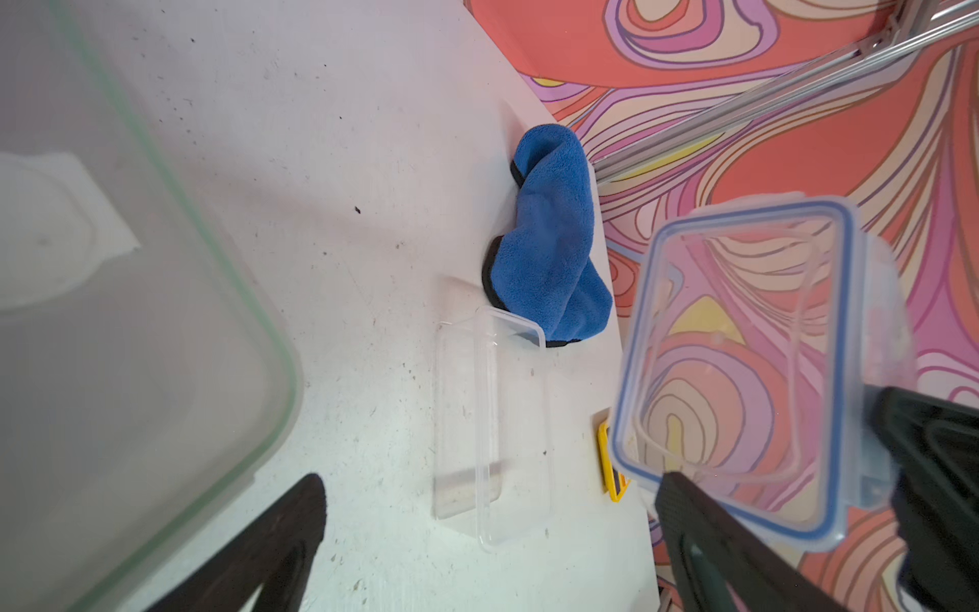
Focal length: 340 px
The blue cloth near x=551, y=249 lies to the gripper's right.
The estimated depth of the blue cloth near x=551, y=249 from the camera is 37 cm.
